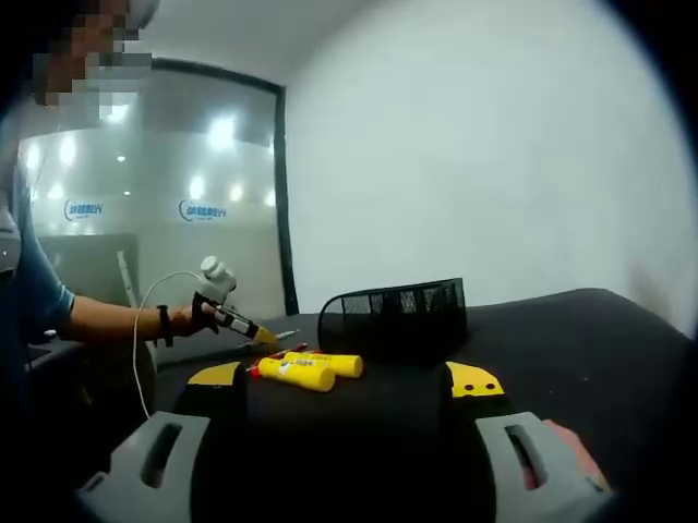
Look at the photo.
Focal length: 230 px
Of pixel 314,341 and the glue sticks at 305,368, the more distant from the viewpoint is pixel 314,341.
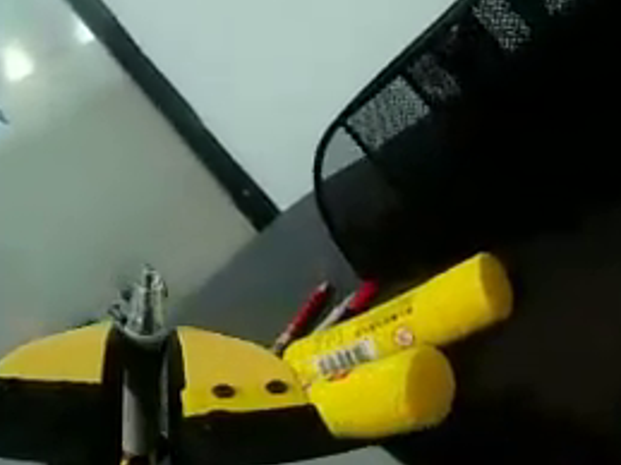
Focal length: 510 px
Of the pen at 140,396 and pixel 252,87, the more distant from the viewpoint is pixel 252,87.
